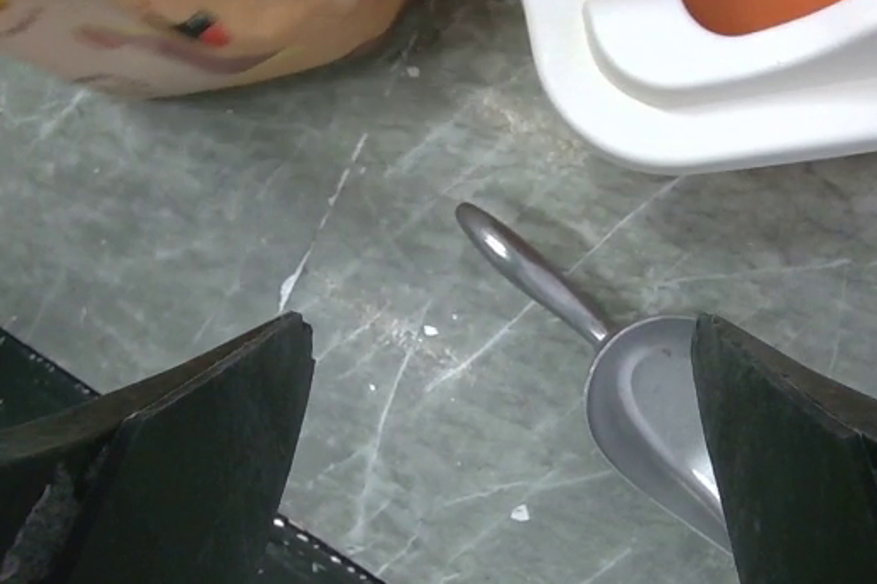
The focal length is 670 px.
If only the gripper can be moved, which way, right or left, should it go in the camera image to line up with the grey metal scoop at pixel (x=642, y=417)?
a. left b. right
b
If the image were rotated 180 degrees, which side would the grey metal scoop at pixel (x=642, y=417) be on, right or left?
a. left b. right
a
